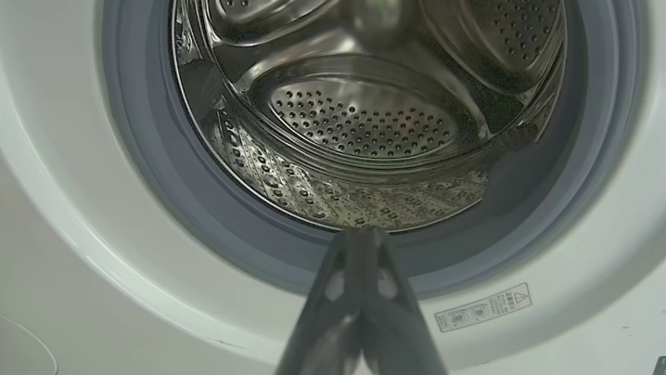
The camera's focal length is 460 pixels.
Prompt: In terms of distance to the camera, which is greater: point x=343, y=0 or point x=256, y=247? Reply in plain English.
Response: The farther one is point x=343, y=0.

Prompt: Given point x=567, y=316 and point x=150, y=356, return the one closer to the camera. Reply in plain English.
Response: Point x=567, y=316 is nearer.

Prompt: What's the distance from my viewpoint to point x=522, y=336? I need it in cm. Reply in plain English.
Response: Looks like 37 centimeters.

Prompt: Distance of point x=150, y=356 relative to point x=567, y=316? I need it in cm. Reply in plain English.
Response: approx 38 centimeters

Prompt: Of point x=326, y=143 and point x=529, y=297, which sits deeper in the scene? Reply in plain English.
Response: Point x=326, y=143 is the farther one.

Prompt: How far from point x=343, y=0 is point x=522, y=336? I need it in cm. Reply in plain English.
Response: 48 centimeters

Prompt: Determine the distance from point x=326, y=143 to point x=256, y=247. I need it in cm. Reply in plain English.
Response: 39 centimeters or so.

